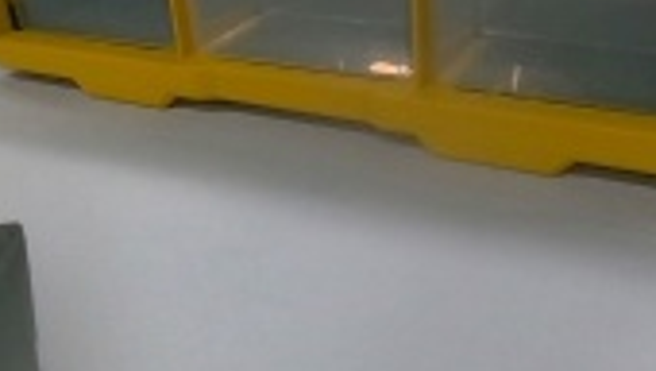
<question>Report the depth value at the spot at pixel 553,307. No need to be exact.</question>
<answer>~10 in</answer>
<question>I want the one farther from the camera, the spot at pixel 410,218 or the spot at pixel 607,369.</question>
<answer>The spot at pixel 410,218</answer>
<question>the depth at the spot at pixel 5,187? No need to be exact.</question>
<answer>~14 in</answer>
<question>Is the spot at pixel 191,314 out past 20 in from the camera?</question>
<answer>No</answer>
